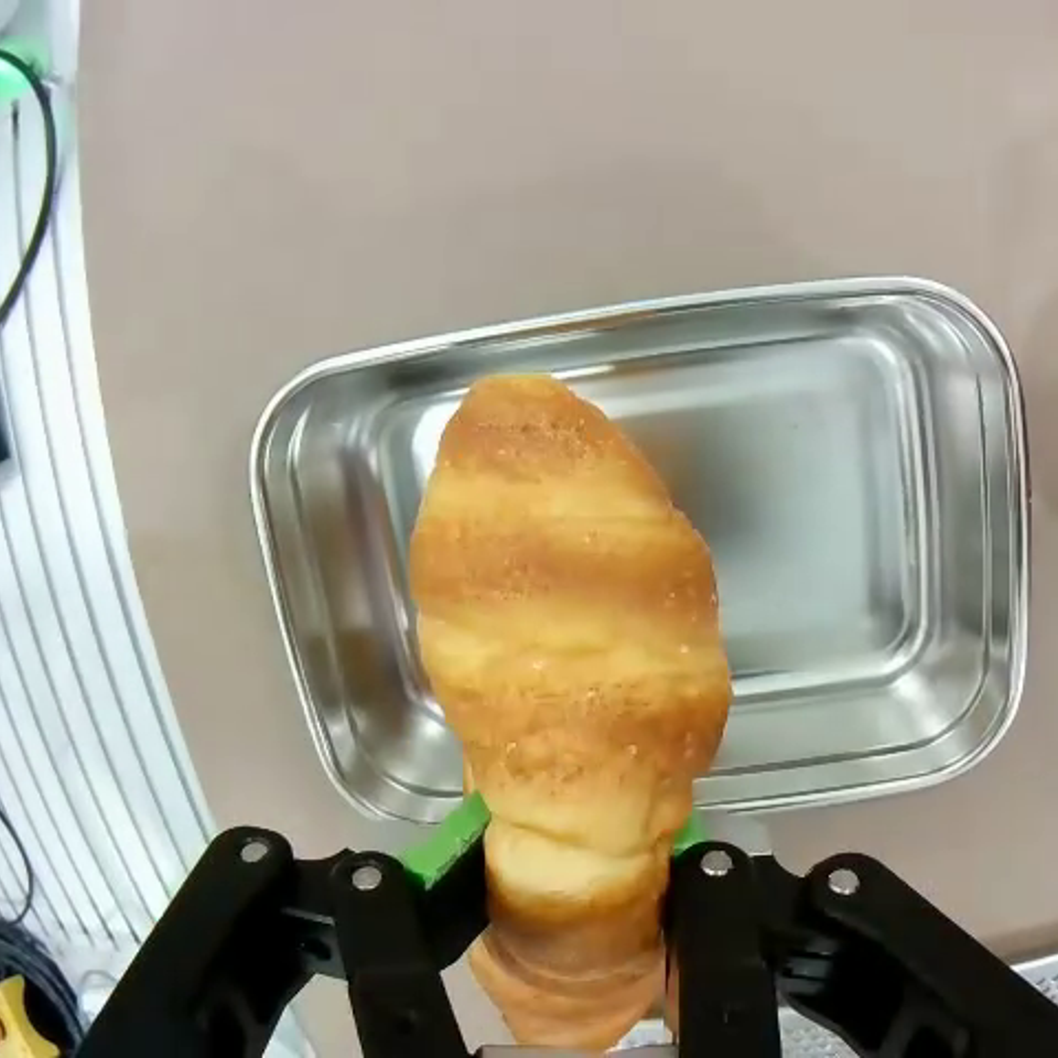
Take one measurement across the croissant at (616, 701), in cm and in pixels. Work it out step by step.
True size ≈ 4.2 cm
Edges: (450, 727), (731, 684)
Size in the image = √((731 - 450)² + (727 - 684)²) = 284 px
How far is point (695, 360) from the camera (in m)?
0.218
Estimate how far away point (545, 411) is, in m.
0.111
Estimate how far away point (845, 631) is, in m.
0.235
